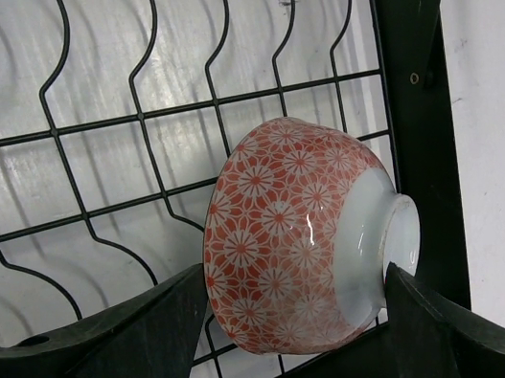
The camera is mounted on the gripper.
(1) What does the red-and-white flower-patterned bowl measure across?
Solution: about 8.2 cm
(2) What's the distance to the red-and-white flower-patterned bowl from the camera position?
Solution: about 13.0 cm
